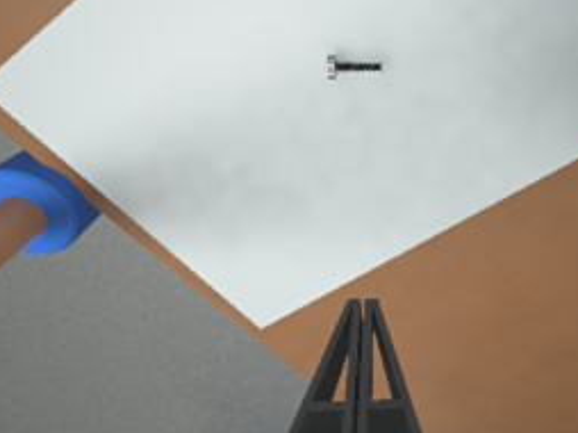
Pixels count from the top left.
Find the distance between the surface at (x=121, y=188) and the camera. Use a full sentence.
The estimated depth of the surface at (x=121, y=188) from the camera is 17.0 in.
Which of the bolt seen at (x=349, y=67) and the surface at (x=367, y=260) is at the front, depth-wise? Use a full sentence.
Comparing the bolt seen at (x=349, y=67) and the surface at (x=367, y=260), the smaller distance from the camera belongs to the bolt seen at (x=349, y=67).
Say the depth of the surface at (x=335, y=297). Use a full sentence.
In this image, the depth of the surface at (x=335, y=297) is roughly 18.4 in.
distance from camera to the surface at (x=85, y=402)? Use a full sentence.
The estimated depth of the surface at (x=85, y=402) from the camera is 80.1 in.
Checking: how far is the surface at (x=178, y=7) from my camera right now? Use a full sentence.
In camera coordinates, the surface at (x=178, y=7) has a depth of 12.9 in.
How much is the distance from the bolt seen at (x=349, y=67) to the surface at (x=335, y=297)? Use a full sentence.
Measured point to point, the bolt seen at (x=349, y=67) and the surface at (x=335, y=297) are 10.0 in apart.
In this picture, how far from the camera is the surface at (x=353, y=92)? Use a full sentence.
The surface at (x=353, y=92) has a depth from the camera of 13.1 in.
